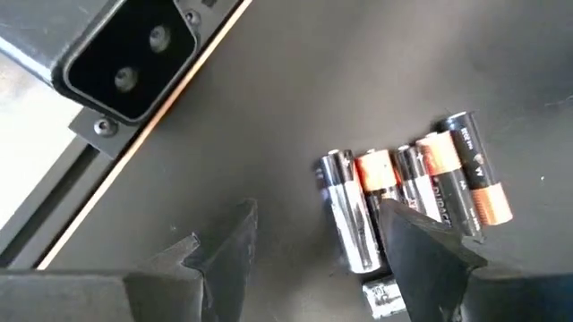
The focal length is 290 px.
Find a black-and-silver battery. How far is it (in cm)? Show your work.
Pixel: (418, 198)
Edge pixels: (401, 189), (431, 181)
Apparent size = √((431 − 401)² + (189 − 181)²) = 31 px
Actual size ≈ 1.2 cm
Depth = focal length × actual size ÷ apparent size = 290 × 1.2 ÷ 31 = 11.2 cm
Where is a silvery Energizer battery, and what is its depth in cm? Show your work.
Pixel: (356, 235)
Edge pixels: (333, 150), (367, 272)
Apparent size = √((367 − 333)² + (272 − 150)²) = 127 px
Actual size ≈ 4.9 cm
Depth = focal length × actual size ÷ apparent size = 290 × 4.9 ÷ 127 = 11.2 cm
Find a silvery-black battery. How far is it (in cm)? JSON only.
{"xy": [380, 291], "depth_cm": 11.2}
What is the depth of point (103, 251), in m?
0.118
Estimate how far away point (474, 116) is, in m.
0.133
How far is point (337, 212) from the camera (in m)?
0.116
